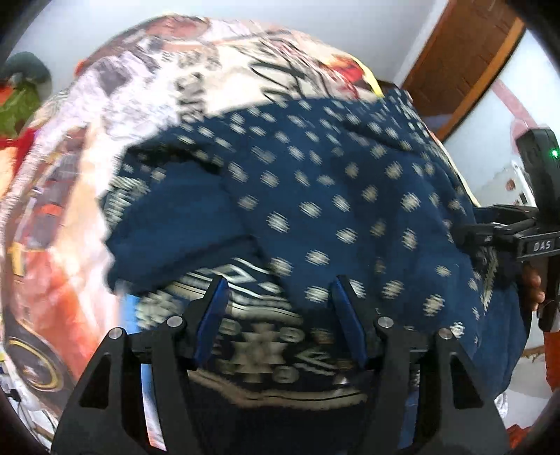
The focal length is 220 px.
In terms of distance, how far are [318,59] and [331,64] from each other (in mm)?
37

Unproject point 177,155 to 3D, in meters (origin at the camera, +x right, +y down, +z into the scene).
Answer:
(-0.115, -0.077, 0.208)

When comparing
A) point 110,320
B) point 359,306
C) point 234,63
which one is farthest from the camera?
point 234,63

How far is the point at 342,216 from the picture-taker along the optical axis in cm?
16.7

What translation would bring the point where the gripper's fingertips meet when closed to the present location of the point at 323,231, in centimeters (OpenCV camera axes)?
(3.2, -3.0, 3.1)

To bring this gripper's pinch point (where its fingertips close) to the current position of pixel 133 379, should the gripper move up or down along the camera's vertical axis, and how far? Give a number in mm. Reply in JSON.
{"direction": "down", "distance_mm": 22}

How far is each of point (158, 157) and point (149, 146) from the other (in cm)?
1.9

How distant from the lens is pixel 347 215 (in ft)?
0.551

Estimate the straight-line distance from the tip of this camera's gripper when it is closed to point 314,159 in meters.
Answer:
0.120

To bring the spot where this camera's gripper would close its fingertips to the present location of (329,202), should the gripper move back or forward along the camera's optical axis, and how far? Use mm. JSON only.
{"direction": "forward", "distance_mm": 42}

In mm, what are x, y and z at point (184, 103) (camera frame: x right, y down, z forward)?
(-135, -169, 241)

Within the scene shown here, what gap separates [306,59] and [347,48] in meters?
1.594

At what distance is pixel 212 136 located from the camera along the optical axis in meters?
0.205

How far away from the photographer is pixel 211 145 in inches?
7.88

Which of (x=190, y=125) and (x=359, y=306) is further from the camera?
(x=190, y=125)

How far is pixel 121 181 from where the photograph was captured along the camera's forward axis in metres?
0.199

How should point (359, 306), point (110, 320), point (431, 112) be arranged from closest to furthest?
point (359, 306), point (110, 320), point (431, 112)

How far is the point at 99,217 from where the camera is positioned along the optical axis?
0.198 meters

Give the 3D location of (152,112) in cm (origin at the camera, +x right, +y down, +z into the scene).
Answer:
(-18.2, -16.1, 23.4)

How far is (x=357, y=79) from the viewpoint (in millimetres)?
381

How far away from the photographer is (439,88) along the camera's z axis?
1.218 metres

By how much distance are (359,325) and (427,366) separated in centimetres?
3.5

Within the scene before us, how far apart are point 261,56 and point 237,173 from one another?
0.229 m

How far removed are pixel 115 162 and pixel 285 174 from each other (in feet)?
0.817

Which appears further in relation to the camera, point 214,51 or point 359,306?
point 214,51

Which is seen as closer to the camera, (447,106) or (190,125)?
(190,125)

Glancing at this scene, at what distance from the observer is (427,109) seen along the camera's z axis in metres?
1.432
